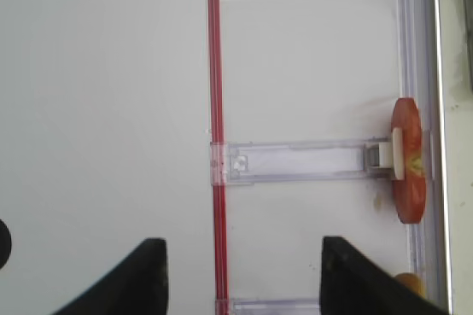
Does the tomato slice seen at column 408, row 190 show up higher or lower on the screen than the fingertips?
Higher.
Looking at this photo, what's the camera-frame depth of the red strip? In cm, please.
37.3 centimetres.
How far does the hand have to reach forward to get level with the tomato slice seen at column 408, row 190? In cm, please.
17.4 centimetres.
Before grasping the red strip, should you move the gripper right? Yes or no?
No.
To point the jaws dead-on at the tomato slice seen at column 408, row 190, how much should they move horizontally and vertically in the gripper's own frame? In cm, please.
Right 12.1 centimetres, down 5.5 centimetres.
